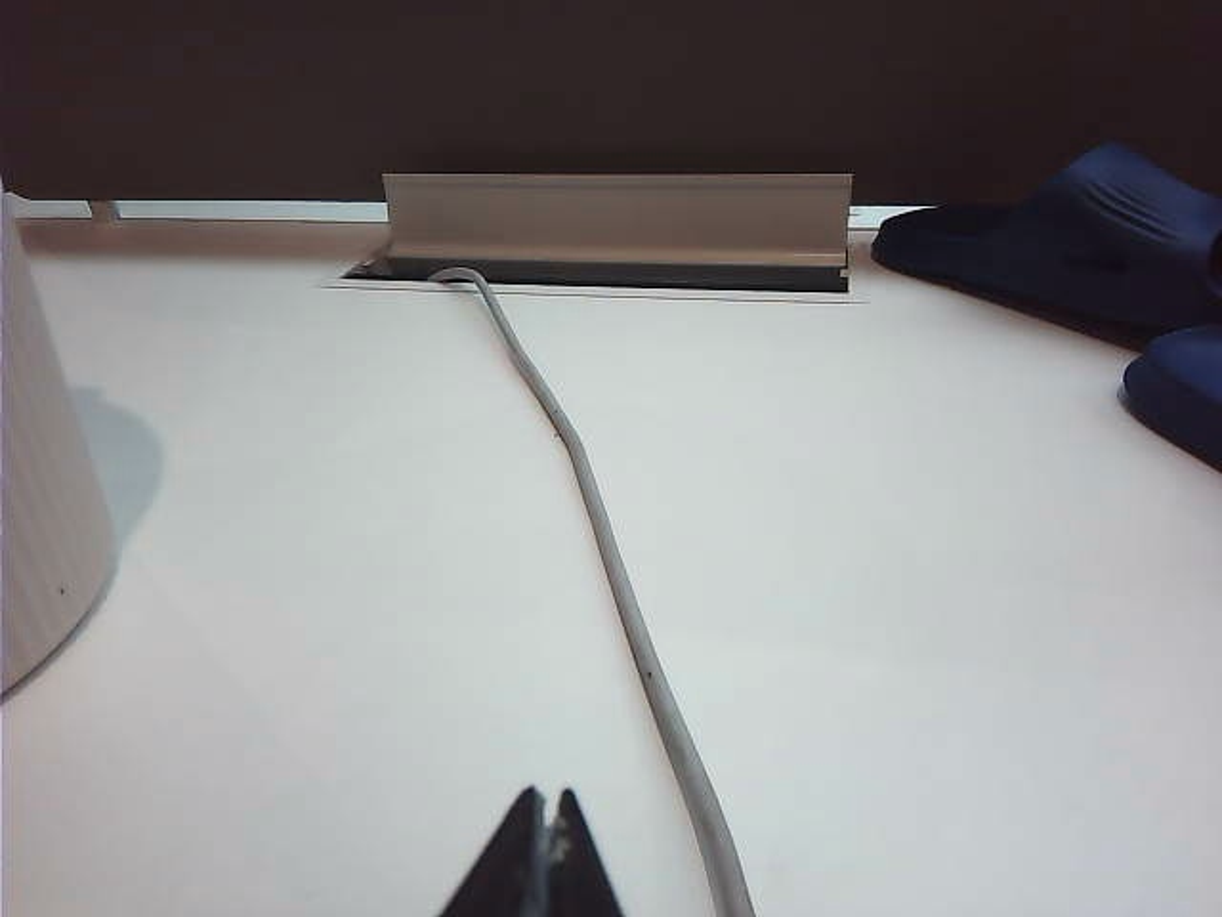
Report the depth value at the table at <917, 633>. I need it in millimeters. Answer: Its depth is about 313 millimeters.
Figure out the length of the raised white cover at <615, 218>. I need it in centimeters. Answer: It's about 37.1 centimeters long.
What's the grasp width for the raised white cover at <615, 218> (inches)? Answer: Around 2.5 inches across.
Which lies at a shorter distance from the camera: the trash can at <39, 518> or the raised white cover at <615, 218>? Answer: The trash can, by the look of it.
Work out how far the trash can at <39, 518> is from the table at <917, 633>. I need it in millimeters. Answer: About 310 millimeters apart.
